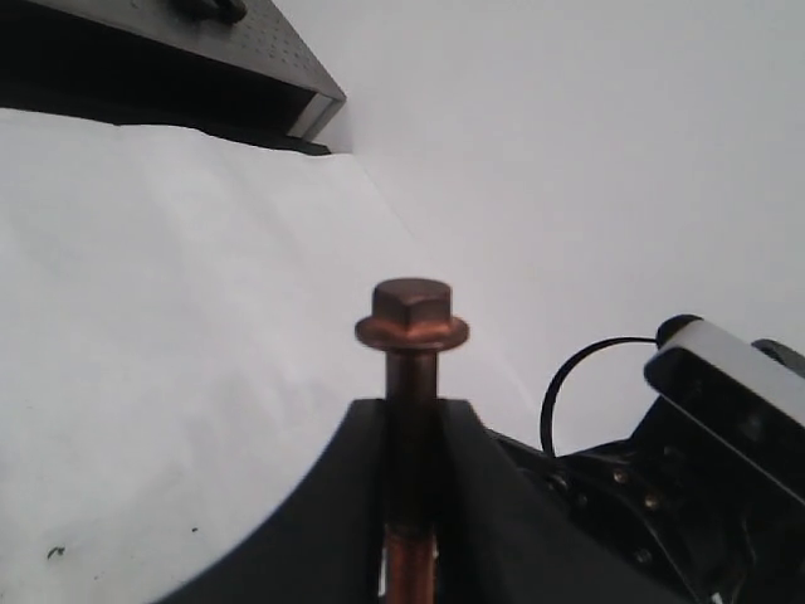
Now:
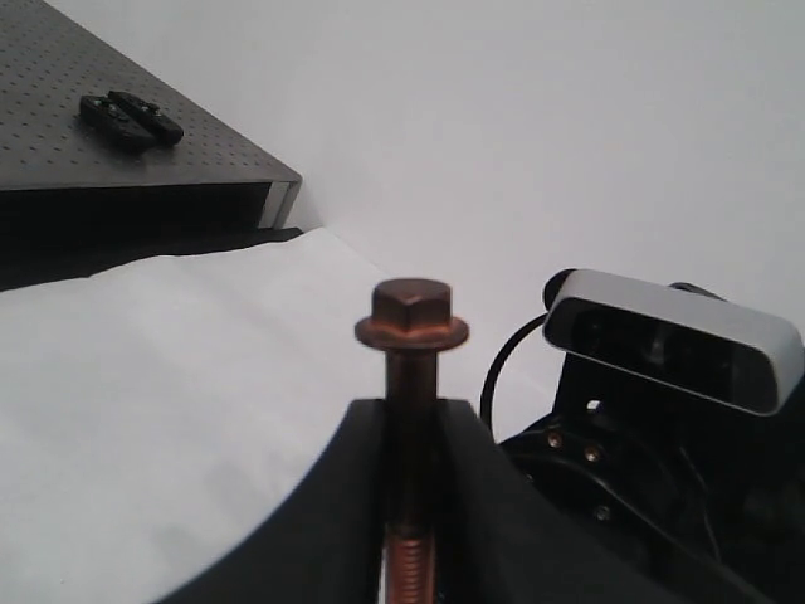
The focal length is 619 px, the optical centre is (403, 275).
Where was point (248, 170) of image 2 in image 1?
[296, 72]
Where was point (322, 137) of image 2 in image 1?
[379, 64]
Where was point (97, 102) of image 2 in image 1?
out of view
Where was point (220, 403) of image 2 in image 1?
[218, 290]
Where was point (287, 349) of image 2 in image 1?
[291, 259]
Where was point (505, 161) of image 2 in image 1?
[552, 145]
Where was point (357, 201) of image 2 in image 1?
[394, 139]
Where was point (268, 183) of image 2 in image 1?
[312, 92]
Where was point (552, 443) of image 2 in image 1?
moved
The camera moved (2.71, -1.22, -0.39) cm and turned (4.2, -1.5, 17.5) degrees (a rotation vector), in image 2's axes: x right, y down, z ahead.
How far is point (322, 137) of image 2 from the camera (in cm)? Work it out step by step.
In image 1: (379, 64)
Lens distortion: small
Without the rotation = (379, 64) rotated by (-4.2, 1.5, -17.5) degrees = (341, 127)
Parallax in x = 341 - 322 = 19 px
Pixels from centre = 341 - 403 = -62 px
Depth = (focal length * move right - pixels from centre * move ahead) / parallax = (619 * 2.71 - (-62) * (-0.39)) / 19 = (1677.49 - 24.18) / 19 = 1653.31 / 19 = 87.0 cm
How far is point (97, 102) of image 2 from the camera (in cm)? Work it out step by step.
In image 1: out of view, so can't triangulate
Estimated depth ≈ 69.3 cm
